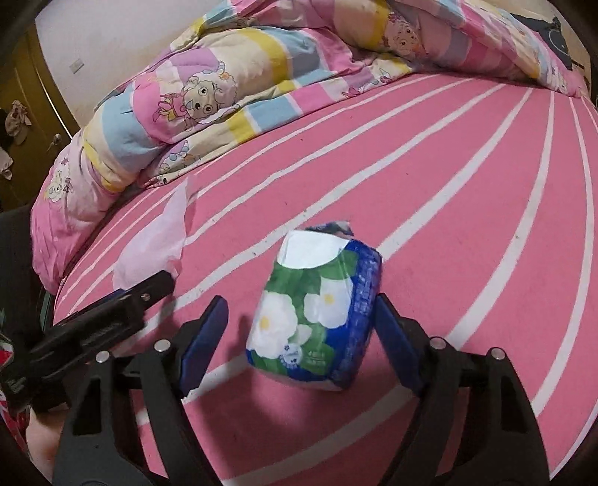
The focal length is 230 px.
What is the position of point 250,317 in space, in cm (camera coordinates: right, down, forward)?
(-2.9, 4.6, 13.0)

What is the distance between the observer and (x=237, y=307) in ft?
0.45

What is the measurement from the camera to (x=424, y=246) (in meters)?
0.12

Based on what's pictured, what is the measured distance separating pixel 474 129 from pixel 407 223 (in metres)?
0.17

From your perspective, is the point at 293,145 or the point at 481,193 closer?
the point at 481,193

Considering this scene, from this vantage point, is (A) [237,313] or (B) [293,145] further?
(B) [293,145]

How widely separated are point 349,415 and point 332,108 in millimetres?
351

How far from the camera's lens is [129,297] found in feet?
0.32

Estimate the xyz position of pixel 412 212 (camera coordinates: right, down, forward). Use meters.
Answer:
(0.076, -0.019, 0.141)

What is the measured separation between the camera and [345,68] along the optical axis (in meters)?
0.31

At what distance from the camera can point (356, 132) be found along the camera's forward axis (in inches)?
9.16

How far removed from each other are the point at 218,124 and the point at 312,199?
8.94 inches

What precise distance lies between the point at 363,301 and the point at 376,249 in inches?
1.84

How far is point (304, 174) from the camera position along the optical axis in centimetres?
20.6

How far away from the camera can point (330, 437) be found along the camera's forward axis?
0.08 meters

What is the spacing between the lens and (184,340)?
76mm

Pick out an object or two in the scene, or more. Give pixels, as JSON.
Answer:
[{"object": "brown door", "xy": [39, 132]}]
